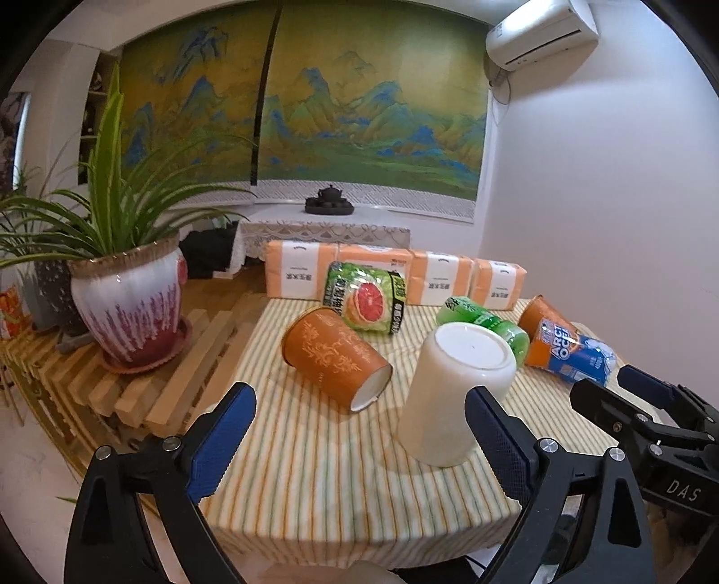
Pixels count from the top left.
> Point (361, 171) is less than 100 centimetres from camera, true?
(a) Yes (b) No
(b) No
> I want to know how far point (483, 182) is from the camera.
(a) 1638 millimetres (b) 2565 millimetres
(a) 1638 millimetres
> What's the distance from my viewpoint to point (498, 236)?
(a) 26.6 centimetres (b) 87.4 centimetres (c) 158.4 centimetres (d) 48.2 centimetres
(c) 158.4 centimetres
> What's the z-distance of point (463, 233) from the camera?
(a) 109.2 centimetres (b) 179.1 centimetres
(b) 179.1 centimetres
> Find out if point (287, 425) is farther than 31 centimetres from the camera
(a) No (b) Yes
(a) No
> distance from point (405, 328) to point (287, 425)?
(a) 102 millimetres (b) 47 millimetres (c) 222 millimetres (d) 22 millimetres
(c) 222 millimetres
